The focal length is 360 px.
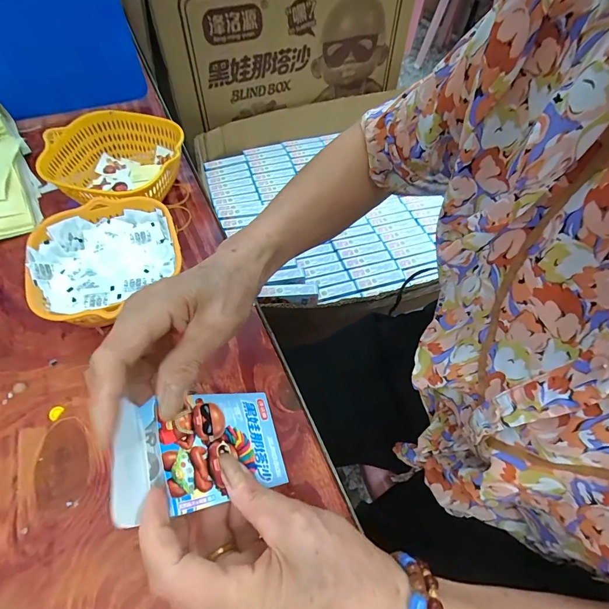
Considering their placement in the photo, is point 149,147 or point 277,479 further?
point 149,147

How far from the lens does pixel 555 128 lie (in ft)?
0.589

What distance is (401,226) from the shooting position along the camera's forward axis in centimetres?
69.6

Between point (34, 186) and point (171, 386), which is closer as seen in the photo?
point (171, 386)

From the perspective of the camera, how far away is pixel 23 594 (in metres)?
0.258

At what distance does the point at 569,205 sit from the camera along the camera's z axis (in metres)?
0.195

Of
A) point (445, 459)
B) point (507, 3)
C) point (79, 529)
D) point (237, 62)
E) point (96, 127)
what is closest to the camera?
point (507, 3)

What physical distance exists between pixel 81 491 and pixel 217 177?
24.39 inches

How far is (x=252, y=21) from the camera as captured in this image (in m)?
0.633

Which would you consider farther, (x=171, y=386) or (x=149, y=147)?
(x=149, y=147)

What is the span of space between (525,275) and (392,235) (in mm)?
480

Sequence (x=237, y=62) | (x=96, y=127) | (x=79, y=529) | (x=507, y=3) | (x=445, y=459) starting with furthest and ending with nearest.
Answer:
(x=237, y=62) > (x=96, y=127) > (x=445, y=459) > (x=79, y=529) > (x=507, y=3)

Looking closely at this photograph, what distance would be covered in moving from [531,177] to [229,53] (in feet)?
2.150

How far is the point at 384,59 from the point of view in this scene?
812 mm

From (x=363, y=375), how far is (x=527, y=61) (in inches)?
15.22

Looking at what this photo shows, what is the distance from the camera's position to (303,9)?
25.67 inches

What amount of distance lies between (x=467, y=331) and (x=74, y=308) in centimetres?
34.9

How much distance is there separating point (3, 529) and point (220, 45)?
2.401 ft

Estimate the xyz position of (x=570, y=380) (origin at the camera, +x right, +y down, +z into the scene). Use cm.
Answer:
(15.3, 4.4, 20.5)

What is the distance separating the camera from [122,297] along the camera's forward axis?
0.349 metres

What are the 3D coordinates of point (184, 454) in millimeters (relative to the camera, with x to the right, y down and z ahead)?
(-69, 87, 205)

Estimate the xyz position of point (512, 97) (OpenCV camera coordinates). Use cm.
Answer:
(12.6, -12.6, 21.7)

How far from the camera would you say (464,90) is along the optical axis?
24.4 cm
